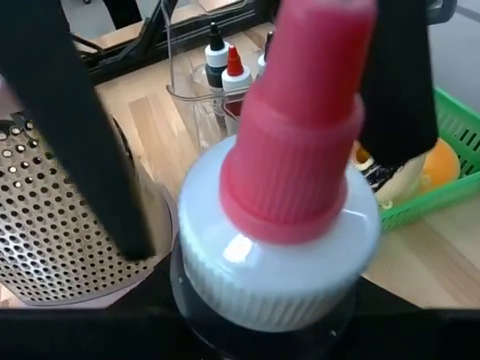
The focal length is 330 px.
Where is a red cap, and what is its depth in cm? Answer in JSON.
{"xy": [283, 184], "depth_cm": 4.8}
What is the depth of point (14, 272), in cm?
22.8
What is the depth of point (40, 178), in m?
0.179
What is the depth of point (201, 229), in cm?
5.8
